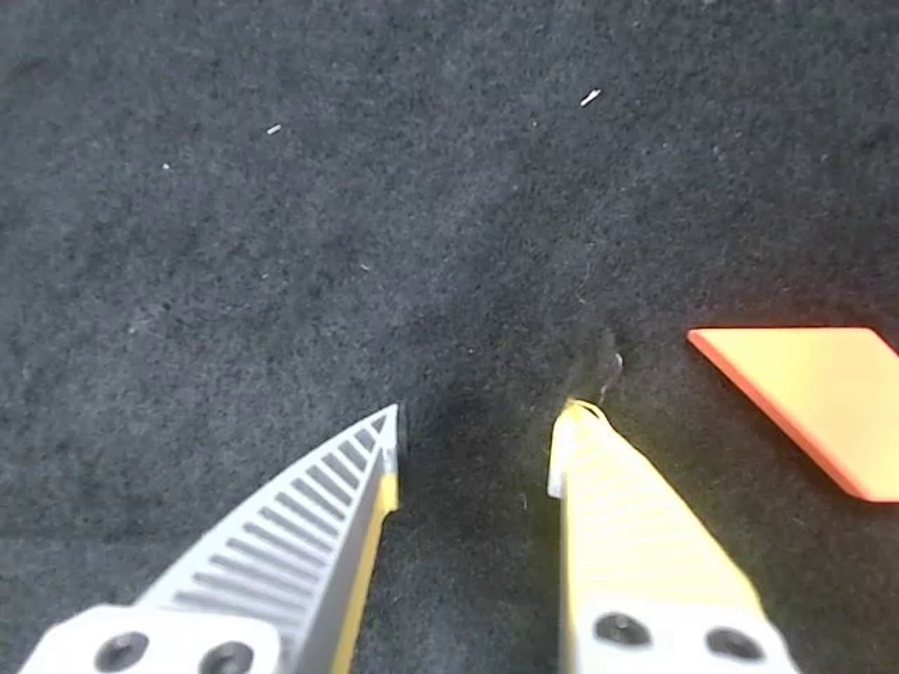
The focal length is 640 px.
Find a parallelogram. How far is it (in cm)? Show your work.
Position in the image: (822, 400)
Edges: (781, 429), (874, 333)
Size in pixels = sqrt((874 - 781)^2 + (429 - 333)^2) = 134 px
Real size: about 2.6 cm
Depth = focal length * real size / size in pixels = 640 * 2.6 / 134 = 12.4 cm
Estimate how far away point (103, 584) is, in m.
0.137
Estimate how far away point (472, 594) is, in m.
0.135
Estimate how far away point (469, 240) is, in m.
0.134
